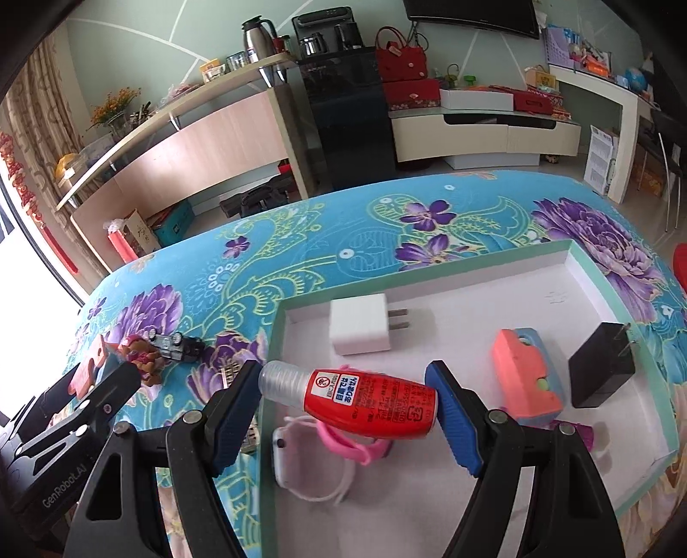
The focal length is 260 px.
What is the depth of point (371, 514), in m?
0.117
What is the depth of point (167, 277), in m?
0.338
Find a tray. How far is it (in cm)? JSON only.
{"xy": [404, 506], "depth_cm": 11.6}
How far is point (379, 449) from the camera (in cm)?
12.1
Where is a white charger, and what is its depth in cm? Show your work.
Position in the image: (359, 320)
Opposite edges: (364, 296), (372, 351)
Size in the image = √((372 - 364)² + (351 - 296)²) = 56 px
Physical size ≈ 4.2 cm
Depth = focal length × physical size / size in the image = 260 × 4.2 / 56 = 19.5 cm
